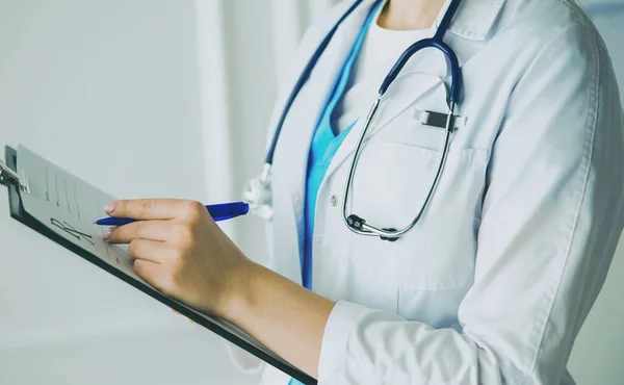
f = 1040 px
What's the range from the camera to the lab coat chest pocket (inches)? A rough figure will do. Answer in a sentence. Answer: That's 37 inches.
distance camera the white paper form located at (79, 220)
In inches, please. A rough figure will do. Answer in a sentence. Answer: The depth is 33 inches.
What's the range from the camera to the blue pen located at (212, 209) (inches)? A rough figure will do. Tell me briefly. Answer: Depth: 36 inches.
Find the distance between the white paper form located at (79, 220) and the lab coat chest pocket located at (400, 204). In inches, please. A rough figure will do. Tell me briefly. Answer: Straight line: 11 inches.
Along the viewing direction, how far away is the point at (403, 307) (inches)? A rough figure will do. Tell me briefly. Answer: Estimated at 37 inches.
